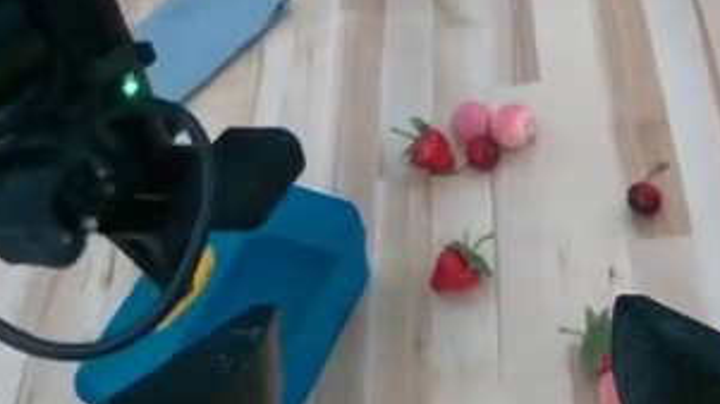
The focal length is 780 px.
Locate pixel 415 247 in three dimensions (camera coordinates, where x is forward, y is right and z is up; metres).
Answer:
(0.561, 0.040, -0.033)

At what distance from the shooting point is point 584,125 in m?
0.586

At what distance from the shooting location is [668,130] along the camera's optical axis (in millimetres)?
566

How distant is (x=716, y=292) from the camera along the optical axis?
490 millimetres

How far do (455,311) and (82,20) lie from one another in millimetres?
307

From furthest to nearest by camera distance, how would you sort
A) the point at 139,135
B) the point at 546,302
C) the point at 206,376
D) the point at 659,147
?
the point at 659,147, the point at 546,302, the point at 139,135, the point at 206,376

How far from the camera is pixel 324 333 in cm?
53.1

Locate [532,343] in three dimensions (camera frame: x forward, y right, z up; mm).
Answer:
(501, 112, -91)

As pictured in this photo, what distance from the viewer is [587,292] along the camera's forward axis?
1.677ft

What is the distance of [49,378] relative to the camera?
0.571 m

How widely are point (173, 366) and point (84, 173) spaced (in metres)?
0.276

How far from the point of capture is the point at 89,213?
1.119ft

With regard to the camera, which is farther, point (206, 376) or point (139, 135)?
point (139, 135)

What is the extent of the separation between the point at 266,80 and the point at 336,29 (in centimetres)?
7.9

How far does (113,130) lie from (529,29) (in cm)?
40.5

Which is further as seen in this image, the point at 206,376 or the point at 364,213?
the point at 364,213

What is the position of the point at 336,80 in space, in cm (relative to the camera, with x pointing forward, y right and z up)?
(67.2, -2.0, 10.6)

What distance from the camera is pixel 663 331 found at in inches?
3.59

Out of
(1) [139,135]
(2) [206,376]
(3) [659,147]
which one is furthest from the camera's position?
(3) [659,147]

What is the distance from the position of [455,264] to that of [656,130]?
189 millimetres

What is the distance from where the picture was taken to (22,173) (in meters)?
0.330

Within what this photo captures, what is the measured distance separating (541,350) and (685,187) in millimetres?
157
